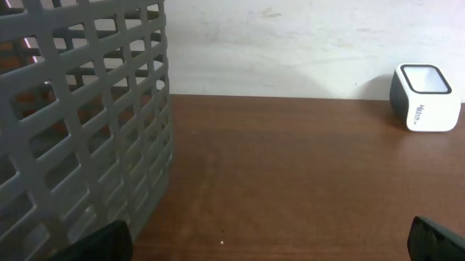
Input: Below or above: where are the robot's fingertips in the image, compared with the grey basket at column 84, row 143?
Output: Below
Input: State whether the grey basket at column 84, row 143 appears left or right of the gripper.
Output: Left
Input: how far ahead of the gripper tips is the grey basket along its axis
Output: 0.087 m
